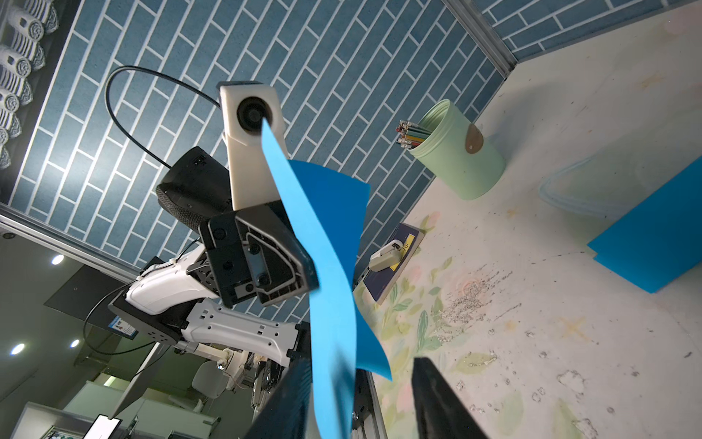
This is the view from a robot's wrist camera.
[request] How far are you from the blue paper seen at 634,249? Measure from the fingertips.
A. 121.9 cm B. 15.8 cm C. 61.6 cm D. 31.2 cm
[reply] D.
